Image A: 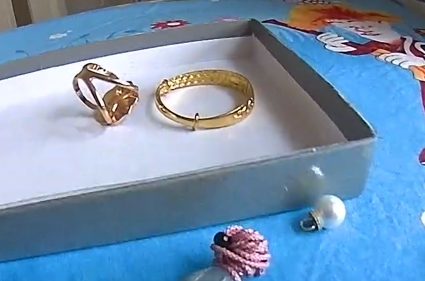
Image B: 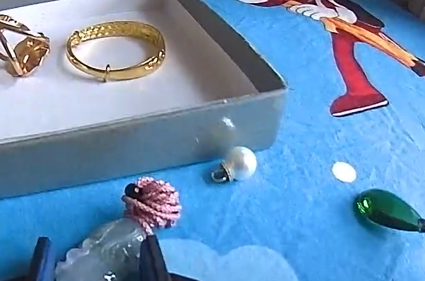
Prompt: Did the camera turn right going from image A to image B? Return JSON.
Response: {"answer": "yes"}

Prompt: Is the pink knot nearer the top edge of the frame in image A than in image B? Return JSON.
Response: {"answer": "no"}

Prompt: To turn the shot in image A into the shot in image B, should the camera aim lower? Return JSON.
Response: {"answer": "yes"}

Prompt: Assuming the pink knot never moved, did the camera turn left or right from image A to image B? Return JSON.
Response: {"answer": "right"}

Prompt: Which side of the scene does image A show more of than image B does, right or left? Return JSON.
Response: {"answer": "left"}

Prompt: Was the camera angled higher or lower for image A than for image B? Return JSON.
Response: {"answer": "higher"}

